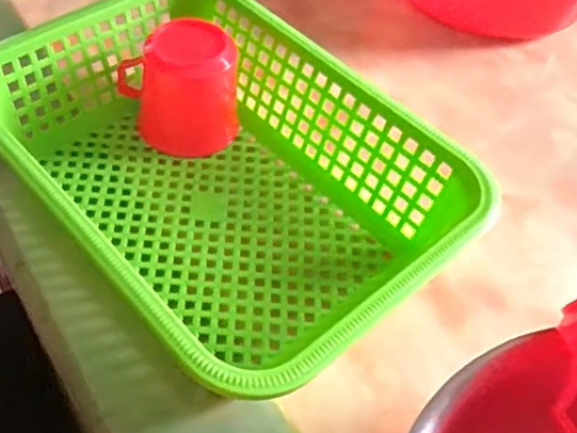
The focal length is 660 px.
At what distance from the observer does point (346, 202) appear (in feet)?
1.56

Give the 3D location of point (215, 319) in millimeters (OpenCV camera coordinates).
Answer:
(-45, 63, 406)

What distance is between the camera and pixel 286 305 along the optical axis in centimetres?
42.0

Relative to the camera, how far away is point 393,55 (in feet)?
2.01

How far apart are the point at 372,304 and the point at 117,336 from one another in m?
0.16

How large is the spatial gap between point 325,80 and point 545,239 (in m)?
0.19

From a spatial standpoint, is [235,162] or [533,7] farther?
[533,7]

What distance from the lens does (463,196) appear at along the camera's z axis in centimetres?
40.5

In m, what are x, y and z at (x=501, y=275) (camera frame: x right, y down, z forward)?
(0.144, 0.040, 0.470)

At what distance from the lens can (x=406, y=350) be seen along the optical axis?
1.379 feet

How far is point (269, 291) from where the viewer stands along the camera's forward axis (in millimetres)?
423

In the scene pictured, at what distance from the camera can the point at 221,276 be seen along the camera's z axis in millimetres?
426

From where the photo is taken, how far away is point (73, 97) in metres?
0.48

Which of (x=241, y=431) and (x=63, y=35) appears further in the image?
(x=63, y=35)

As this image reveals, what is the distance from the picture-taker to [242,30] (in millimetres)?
497

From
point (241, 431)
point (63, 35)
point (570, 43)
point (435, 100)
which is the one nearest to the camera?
point (241, 431)

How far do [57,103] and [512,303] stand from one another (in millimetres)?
346

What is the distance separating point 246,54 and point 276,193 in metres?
0.11

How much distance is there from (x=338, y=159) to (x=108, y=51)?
0.19 meters

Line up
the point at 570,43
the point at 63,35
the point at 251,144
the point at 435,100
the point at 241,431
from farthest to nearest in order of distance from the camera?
the point at 570,43, the point at 435,100, the point at 251,144, the point at 63,35, the point at 241,431

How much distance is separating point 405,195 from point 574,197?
154 mm

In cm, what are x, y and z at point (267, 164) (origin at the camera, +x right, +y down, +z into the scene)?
(-1.6, -3.9, 49.4)

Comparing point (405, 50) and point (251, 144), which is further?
point (405, 50)
